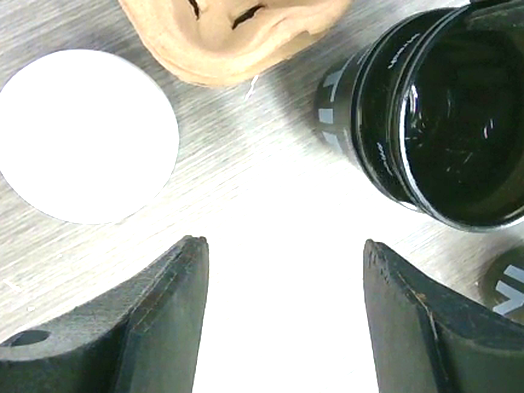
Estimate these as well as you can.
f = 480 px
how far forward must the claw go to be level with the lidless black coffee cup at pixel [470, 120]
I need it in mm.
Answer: 93 millimetres
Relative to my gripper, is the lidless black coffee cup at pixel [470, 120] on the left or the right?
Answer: right
